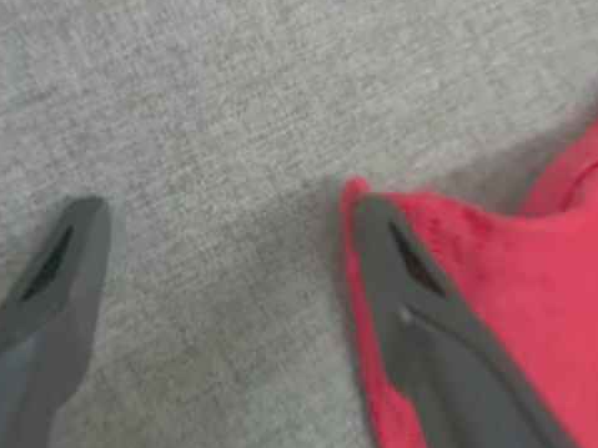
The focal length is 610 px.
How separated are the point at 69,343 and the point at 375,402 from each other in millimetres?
60

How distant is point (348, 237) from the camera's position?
0.118 metres

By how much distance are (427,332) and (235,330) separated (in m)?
0.040

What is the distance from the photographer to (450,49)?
0.430 feet

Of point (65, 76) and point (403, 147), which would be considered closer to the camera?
point (65, 76)

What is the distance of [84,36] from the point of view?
9.7cm

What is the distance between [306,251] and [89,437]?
0.048 m

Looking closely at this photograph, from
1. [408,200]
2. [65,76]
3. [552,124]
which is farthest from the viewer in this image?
[552,124]

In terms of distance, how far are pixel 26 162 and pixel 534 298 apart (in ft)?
0.327

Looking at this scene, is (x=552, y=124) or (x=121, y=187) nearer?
(x=121, y=187)

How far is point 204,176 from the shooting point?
0.348 feet

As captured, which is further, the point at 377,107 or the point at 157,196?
the point at 377,107

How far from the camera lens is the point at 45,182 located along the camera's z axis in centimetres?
9.4

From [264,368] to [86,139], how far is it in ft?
0.166

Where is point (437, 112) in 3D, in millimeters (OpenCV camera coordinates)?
(29, -23, 129)

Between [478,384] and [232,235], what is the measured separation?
50 millimetres

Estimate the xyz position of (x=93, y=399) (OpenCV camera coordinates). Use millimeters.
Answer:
(-33, 28, 98)

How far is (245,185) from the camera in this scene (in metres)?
0.109

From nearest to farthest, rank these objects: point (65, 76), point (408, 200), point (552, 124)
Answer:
point (65, 76) < point (408, 200) < point (552, 124)

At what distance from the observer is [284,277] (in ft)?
0.370

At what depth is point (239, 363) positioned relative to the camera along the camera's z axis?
109 mm

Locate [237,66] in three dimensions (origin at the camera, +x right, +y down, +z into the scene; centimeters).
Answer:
(-1.1, -2.9, 10.9)

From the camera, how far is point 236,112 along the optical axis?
0.109m
